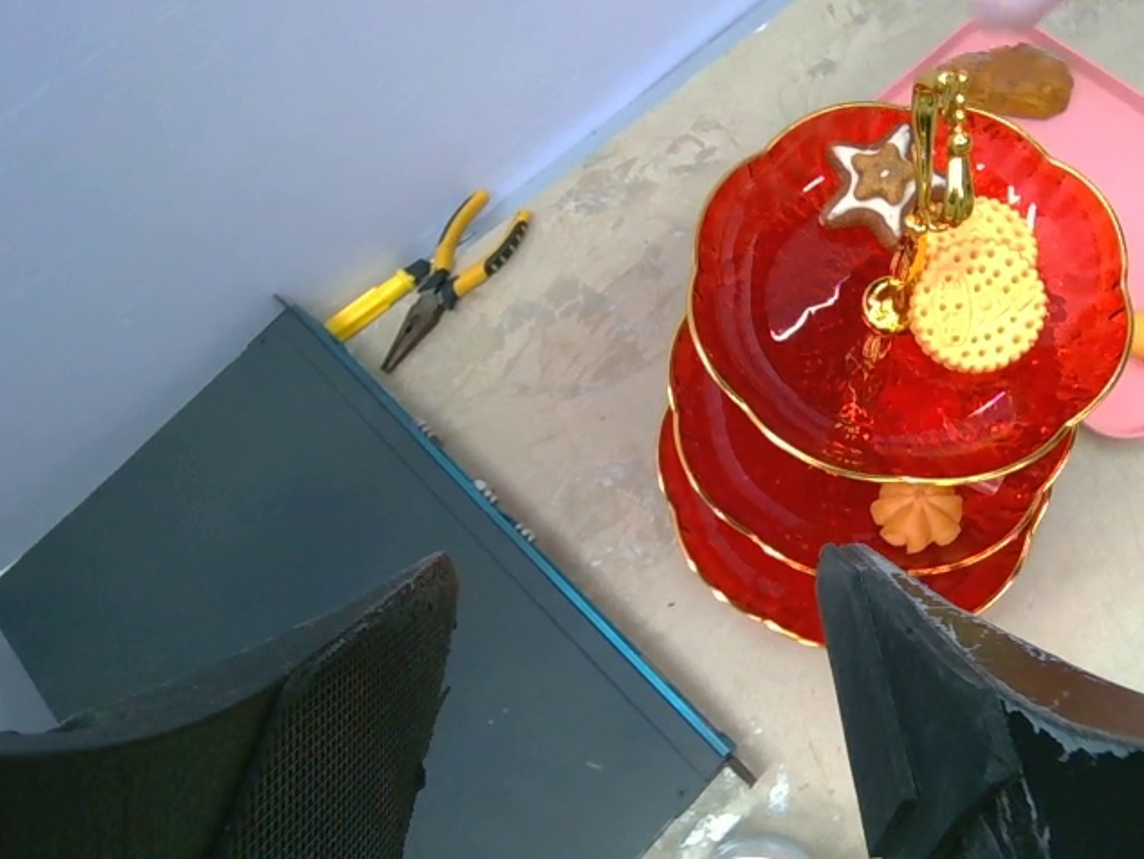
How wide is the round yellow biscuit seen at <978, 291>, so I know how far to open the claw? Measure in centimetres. 4.7 centimeters
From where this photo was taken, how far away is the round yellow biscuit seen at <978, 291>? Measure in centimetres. 27.4 centimeters
